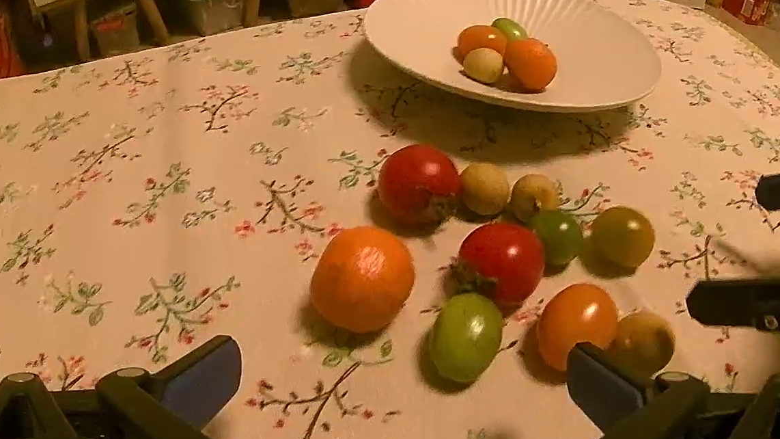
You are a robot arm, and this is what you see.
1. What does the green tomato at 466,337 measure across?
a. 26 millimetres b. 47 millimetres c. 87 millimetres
a
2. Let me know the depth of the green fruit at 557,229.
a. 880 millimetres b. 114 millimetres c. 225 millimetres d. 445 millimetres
c
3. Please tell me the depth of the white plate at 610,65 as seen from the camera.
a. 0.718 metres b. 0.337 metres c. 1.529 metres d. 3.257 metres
b
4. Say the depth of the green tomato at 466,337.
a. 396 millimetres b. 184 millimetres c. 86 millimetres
b
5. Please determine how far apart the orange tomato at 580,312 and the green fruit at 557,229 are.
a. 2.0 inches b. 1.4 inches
a
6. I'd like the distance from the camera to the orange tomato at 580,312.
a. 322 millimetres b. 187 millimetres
b
